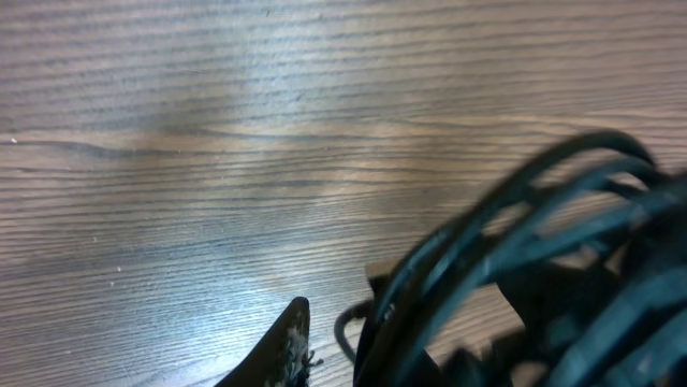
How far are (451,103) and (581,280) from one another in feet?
0.540

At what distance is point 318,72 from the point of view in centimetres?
22.3

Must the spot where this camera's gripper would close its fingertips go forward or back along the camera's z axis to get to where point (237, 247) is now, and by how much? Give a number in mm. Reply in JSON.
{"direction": "forward", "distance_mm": 140}

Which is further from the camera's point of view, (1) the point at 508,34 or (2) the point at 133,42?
(1) the point at 508,34

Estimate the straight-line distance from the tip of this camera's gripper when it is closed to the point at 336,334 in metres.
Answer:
0.199

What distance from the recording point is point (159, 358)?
0.775 feet

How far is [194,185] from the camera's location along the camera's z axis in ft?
0.709

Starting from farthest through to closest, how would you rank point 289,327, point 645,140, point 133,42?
point 645,140 > point 133,42 > point 289,327

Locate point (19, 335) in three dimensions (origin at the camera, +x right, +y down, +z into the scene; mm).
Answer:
(-193, 84, 205)

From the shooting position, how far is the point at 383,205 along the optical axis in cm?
26.3

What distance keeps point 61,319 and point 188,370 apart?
0.281ft

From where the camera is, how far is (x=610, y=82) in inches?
12.05

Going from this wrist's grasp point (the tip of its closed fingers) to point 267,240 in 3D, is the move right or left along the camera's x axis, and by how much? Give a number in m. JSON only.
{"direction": "left", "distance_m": 0.052}

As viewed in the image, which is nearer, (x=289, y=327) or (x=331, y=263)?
(x=289, y=327)

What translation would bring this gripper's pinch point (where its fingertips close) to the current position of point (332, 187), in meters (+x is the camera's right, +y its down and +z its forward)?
(-0.008, -0.038, 0.151)

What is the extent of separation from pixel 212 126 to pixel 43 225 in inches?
4.27

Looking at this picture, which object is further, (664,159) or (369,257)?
(664,159)

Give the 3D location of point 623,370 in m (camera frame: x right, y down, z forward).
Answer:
(0.089, 0.056, 0.110)

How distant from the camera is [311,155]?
235 mm

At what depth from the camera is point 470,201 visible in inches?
11.36

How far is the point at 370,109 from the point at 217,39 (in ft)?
0.343

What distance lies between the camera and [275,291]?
0.826 feet

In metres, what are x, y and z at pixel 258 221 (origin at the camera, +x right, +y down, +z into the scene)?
(-0.058, 0.019, 0.235)

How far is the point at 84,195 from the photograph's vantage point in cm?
19.8

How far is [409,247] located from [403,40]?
15.4 cm

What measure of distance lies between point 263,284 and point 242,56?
0.151m

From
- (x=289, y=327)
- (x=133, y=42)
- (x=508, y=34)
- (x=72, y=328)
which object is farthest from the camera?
(x=508, y=34)
